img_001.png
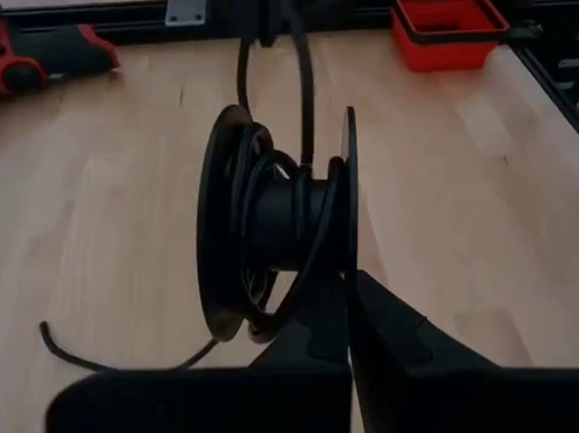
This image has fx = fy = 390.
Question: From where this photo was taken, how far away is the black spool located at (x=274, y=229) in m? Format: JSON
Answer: {"estimate_m": 0.114}

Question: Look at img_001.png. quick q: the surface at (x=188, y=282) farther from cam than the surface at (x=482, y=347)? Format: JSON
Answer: {"estimate": true}

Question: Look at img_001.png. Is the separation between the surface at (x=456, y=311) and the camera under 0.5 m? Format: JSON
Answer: {"estimate": true}

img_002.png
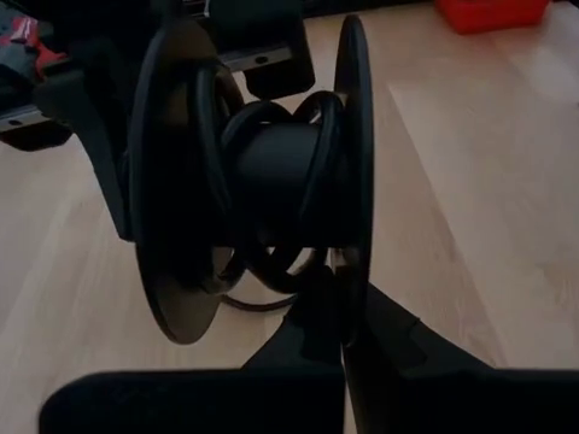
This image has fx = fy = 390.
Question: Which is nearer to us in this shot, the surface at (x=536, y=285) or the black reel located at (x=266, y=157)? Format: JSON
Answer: {"estimate": "black reel located at (x=266, y=157)"}

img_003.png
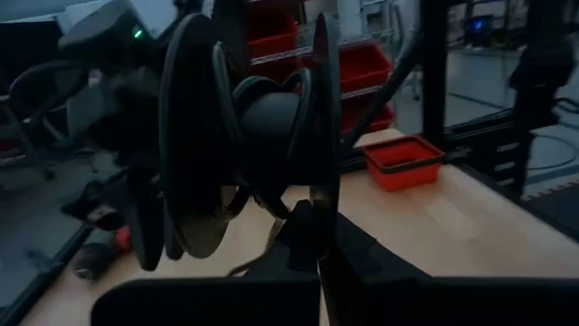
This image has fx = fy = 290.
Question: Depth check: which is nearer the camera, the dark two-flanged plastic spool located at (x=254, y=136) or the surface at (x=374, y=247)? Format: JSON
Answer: {"estimate": "surface at (x=374, y=247)"}

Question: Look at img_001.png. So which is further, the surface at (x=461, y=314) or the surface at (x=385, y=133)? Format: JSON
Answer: {"estimate": "surface at (x=385, y=133)"}

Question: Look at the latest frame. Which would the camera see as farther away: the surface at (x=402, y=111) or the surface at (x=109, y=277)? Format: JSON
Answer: {"estimate": "surface at (x=402, y=111)"}

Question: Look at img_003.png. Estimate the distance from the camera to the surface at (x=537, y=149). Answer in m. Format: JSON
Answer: {"estimate_m": 1.973}

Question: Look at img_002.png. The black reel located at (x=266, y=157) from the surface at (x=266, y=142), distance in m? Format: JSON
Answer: {"estimate_m": 0.004}

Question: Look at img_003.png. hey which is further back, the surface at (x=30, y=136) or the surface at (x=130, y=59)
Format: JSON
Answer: {"estimate": "surface at (x=30, y=136)"}

